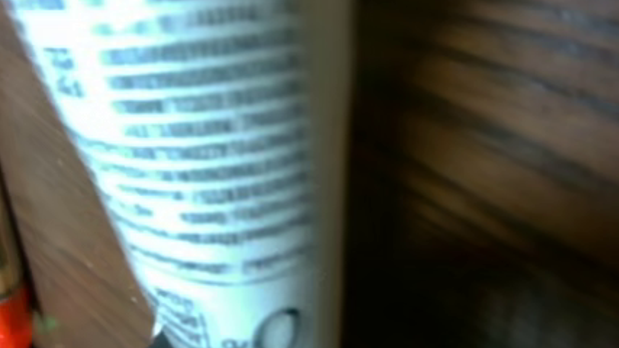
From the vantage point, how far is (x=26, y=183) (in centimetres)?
20.3

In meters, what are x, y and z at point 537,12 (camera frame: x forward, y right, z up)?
(0.058, 0.026, 0.019)

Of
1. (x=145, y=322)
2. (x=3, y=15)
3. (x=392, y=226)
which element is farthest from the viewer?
(x=145, y=322)

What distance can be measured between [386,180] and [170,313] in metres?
0.04

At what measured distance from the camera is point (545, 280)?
0.233ft

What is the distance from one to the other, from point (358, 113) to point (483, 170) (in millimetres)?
21

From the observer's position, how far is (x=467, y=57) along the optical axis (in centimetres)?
6.5

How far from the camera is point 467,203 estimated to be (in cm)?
7.4

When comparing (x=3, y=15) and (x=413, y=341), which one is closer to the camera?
(x=413, y=341)

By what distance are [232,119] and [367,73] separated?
0.03m

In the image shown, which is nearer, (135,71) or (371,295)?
(135,71)

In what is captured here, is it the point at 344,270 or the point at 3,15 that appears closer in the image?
the point at 344,270

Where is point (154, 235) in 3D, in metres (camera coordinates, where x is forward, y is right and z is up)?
(0.062, -0.021, -0.008)

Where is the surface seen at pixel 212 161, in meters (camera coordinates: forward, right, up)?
(0.056, -0.012, 0.001)

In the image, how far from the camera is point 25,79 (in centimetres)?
15.8

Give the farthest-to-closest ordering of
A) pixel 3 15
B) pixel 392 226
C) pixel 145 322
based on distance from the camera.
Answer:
1. pixel 145 322
2. pixel 3 15
3. pixel 392 226

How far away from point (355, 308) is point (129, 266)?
0.10 meters

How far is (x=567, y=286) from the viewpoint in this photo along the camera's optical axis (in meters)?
0.07

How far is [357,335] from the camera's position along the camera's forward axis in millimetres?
101

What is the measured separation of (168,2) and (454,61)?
0.127ft

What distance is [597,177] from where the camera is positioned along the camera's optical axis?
0.06m

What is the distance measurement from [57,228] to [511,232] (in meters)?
0.19

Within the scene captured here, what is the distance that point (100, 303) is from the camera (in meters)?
0.20
